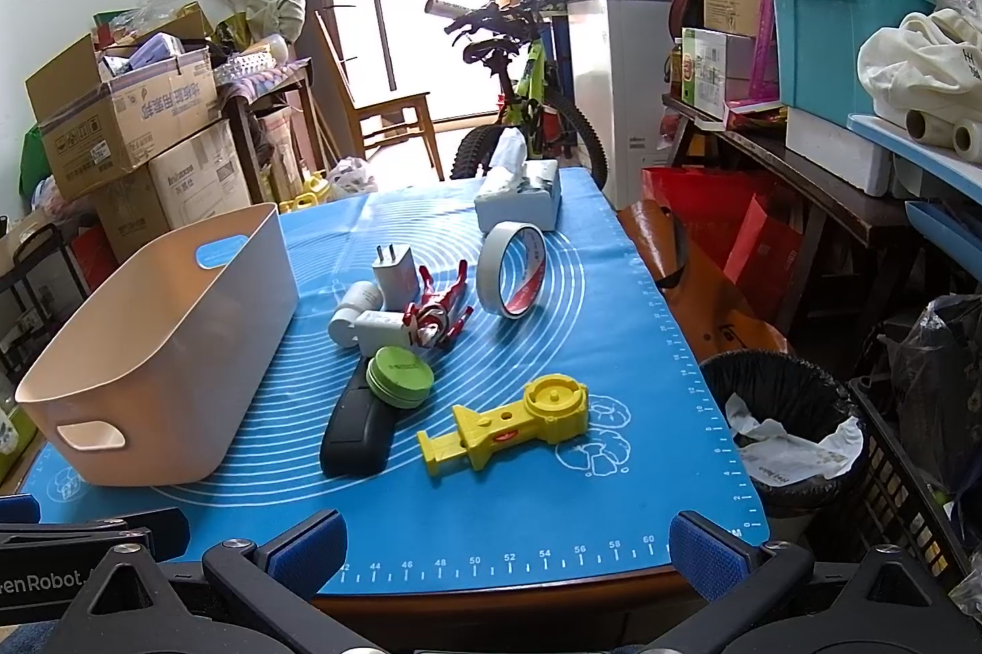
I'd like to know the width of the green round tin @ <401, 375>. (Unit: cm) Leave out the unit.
5.0
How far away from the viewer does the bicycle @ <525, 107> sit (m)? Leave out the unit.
1.101
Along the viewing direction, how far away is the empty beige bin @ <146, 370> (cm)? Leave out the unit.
25.9
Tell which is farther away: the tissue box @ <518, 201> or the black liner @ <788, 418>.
black liner
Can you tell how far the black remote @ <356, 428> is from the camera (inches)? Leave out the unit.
13.2
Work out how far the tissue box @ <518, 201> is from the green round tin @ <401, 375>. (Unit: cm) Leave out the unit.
30.1
